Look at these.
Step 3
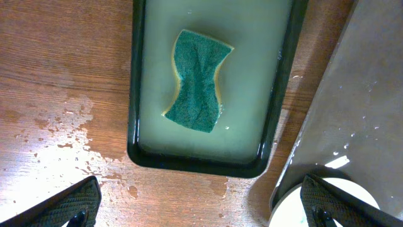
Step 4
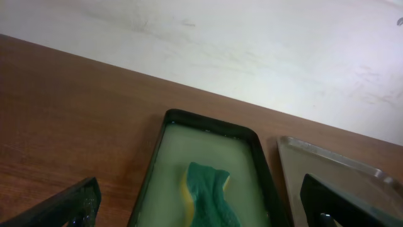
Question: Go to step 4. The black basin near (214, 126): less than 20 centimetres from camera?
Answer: no

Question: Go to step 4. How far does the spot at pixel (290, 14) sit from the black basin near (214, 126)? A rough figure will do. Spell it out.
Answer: thirty-eight centimetres

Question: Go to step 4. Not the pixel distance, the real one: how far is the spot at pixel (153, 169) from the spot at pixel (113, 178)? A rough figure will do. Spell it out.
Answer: six centimetres

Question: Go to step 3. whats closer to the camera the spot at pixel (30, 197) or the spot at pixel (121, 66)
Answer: the spot at pixel (121, 66)

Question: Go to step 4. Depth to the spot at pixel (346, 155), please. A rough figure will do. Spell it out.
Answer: fifty-five centimetres

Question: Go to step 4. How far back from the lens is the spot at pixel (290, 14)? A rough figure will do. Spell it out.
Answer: fifty-four centimetres

